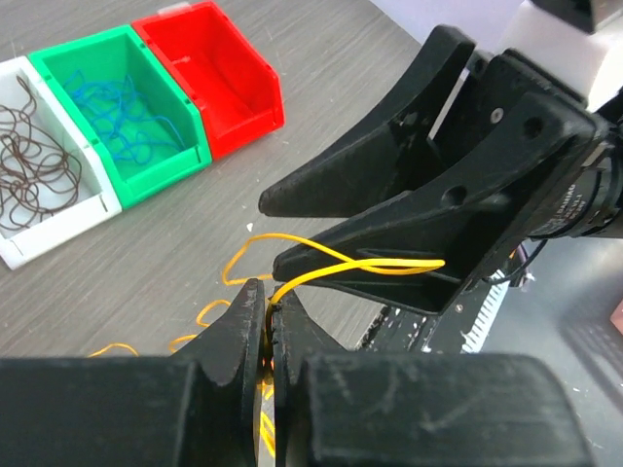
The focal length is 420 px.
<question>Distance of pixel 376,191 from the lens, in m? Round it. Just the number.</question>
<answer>0.22</answer>
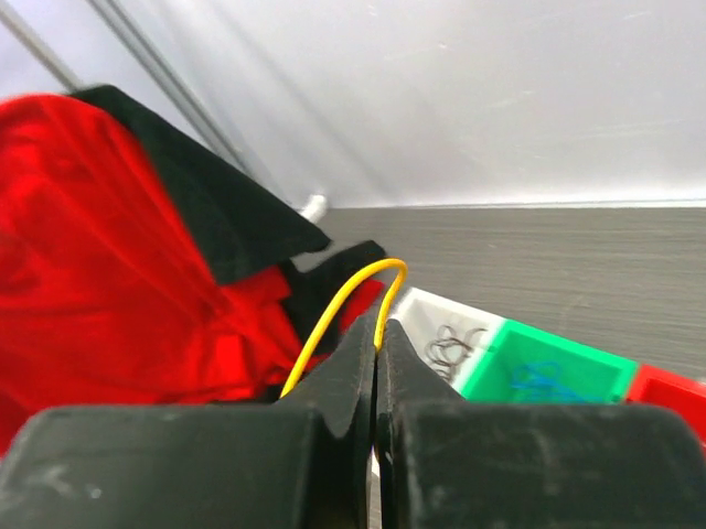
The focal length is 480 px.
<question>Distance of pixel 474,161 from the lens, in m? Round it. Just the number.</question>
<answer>0.64</answer>
